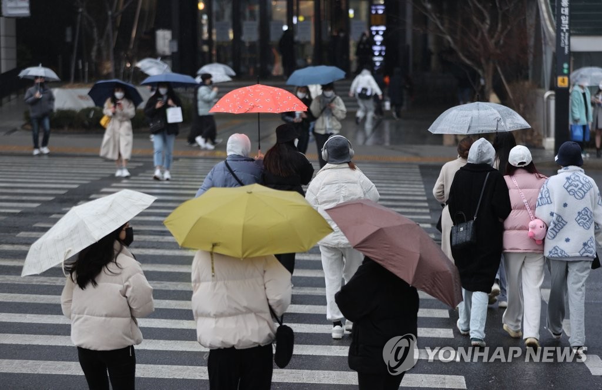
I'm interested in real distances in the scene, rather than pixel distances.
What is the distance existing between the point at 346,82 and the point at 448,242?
58.1 meters

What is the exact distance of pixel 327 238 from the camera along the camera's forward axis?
15062 millimetres

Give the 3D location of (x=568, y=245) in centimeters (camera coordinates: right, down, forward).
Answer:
(223, 42, 1441)

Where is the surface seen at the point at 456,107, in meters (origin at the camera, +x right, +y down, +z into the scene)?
(1.68, -0.94, 18.59)

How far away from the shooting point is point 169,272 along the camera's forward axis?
66.9ft

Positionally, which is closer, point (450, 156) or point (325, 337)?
point (325, 337)

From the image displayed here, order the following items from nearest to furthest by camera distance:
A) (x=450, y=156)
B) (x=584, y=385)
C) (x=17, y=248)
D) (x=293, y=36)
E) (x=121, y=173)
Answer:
(x=584, y=385) → (x=17, y=248) → (x=121, y=173) → (x=450, y=156) → (x=293, y=36)

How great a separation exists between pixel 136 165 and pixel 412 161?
685 cm

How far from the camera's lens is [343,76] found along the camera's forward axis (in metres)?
31.7

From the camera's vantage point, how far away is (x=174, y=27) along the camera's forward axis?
2761 inches

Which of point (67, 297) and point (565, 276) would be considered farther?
point (565, 276)

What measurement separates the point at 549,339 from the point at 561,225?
5.01 ft

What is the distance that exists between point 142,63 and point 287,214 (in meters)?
45.1

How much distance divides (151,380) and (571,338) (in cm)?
370

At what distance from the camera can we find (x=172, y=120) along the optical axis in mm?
33031

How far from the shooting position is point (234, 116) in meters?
63.4

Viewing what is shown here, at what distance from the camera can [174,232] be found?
942 cm

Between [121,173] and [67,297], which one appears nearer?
[67,297]

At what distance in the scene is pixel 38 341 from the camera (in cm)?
1531

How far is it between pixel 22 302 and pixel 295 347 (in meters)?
3.96

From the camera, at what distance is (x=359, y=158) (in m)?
42.0

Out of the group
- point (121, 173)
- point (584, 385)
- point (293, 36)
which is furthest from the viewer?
point (293, 36)

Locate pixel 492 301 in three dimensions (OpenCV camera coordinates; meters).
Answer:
(1.97, 1.09, 17.75)
